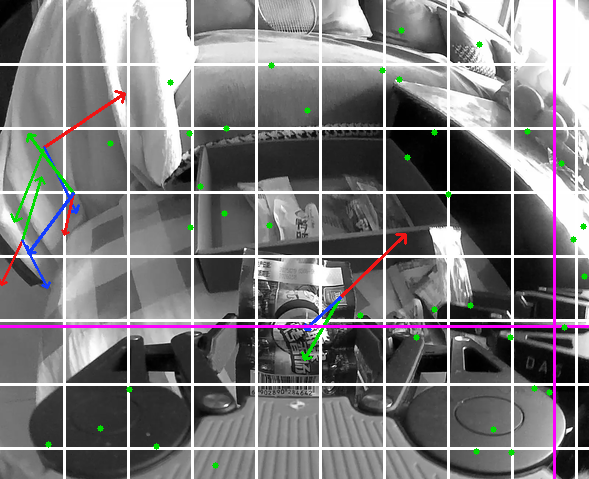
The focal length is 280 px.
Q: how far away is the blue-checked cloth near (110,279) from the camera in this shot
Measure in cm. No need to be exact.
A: Roughly 27 centimeters.
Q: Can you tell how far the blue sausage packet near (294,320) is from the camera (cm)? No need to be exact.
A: Roughly 14 centimeters.
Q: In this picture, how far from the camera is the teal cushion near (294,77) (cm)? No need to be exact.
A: Roughly 33 centimeters.
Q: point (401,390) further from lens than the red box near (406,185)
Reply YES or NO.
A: NO.
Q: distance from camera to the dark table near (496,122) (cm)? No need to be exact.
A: Roughly 37 centimeters.
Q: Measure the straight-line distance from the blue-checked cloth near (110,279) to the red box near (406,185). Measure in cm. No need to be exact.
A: Roughly 40 centimeters.
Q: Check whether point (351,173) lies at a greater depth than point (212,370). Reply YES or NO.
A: YES.
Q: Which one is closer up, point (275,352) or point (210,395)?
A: Point (210,395).
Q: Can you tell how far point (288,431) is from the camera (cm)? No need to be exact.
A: Roughly 5 centimeters.
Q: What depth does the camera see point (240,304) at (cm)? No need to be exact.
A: Roughly 15 centimeters.
